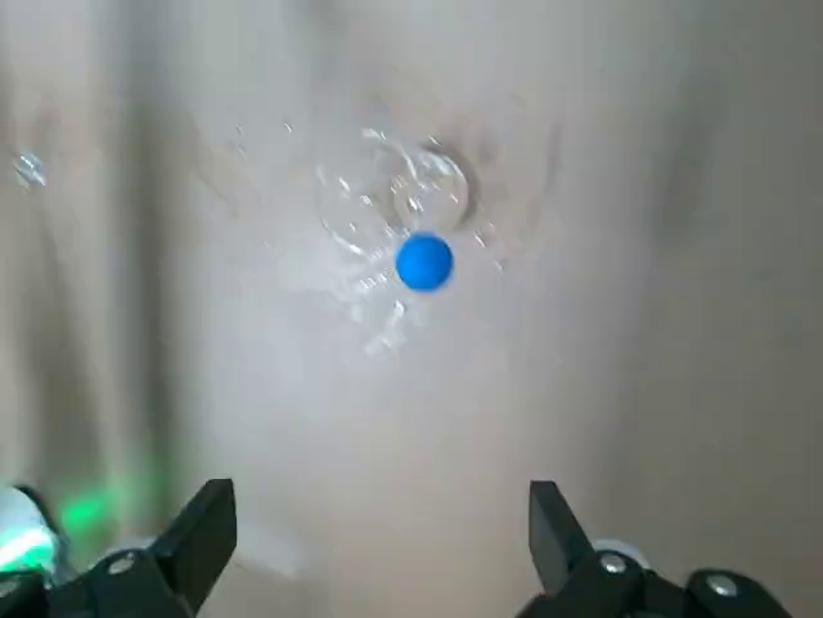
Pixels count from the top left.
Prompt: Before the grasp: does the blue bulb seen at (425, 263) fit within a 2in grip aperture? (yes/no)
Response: yes

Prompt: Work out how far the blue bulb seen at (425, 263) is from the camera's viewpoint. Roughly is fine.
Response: 29cm

